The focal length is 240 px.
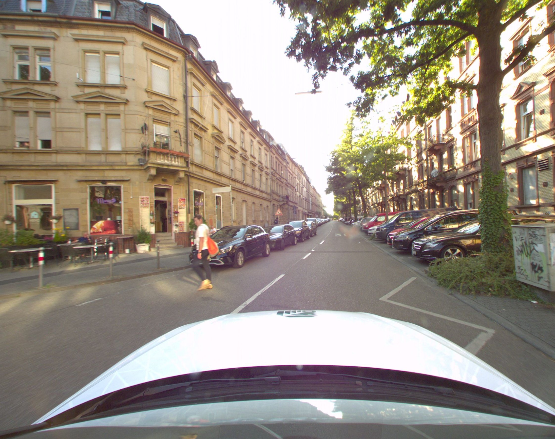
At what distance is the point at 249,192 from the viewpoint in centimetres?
2596

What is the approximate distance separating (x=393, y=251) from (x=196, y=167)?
13524mm

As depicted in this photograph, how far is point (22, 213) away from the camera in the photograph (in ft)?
45.8

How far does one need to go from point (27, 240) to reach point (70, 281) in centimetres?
605

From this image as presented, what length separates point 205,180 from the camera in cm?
1785

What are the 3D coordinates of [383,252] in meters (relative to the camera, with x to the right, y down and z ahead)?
(5.00, 1.54, 10.97)

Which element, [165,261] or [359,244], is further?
[359,244]

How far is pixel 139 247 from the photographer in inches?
521

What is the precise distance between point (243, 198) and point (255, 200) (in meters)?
3.86

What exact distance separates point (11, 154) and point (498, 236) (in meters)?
21.0

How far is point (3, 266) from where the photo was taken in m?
10.00

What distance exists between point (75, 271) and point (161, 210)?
12064 millimetres

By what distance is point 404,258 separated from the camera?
8.91m

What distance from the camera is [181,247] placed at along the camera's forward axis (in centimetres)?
1467

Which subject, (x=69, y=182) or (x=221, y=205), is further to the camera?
(x=221, y=205)

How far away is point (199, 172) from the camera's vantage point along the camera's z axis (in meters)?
17.2

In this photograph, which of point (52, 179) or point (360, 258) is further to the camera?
point (52, 179)

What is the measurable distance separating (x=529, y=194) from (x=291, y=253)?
14.1 m

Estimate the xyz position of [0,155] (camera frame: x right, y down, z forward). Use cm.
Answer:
(-1441, -333, 1354)

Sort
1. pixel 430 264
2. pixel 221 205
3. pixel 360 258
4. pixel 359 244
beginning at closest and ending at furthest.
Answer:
pixel 430 264 < pixel 360 258 < pixel 359 244 < pixel 221 205

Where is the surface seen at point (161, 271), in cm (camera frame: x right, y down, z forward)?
(-395, 176, 849)

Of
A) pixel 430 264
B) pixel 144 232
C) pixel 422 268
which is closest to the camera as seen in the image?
pixel 430 264

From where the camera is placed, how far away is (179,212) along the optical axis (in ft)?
49.9
